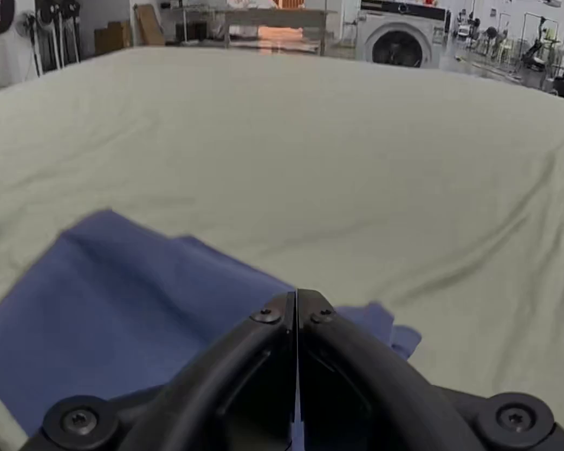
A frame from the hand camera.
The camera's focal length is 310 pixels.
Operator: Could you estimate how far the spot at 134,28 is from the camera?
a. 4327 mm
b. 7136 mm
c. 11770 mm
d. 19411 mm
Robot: a. 4327 mm
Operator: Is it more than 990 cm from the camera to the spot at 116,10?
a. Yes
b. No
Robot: b. No
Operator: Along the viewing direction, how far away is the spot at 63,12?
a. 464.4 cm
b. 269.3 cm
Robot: b. 269.3 cm
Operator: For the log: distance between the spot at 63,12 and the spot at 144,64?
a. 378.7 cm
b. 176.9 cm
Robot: a. 378.7 cm
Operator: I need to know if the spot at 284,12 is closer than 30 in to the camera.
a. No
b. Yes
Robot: a. No
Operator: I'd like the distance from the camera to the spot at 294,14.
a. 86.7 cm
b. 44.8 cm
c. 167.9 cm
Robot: c. 167.9 cm
